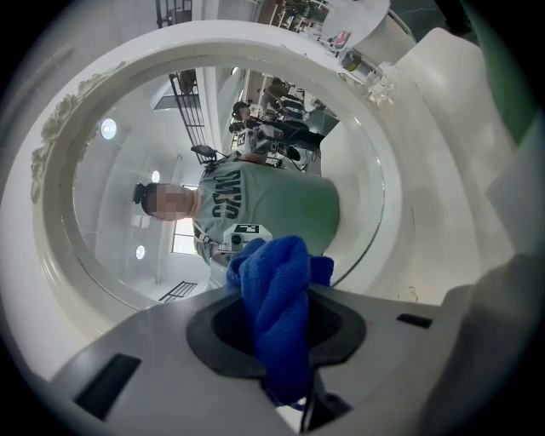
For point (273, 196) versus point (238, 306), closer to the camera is point (238, 306).
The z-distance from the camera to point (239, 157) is 59.6 cm.
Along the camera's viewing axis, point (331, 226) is 55.5 cm out.
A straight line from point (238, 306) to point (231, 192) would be 51.2 cm long.
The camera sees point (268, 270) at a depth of 8.1 cm.
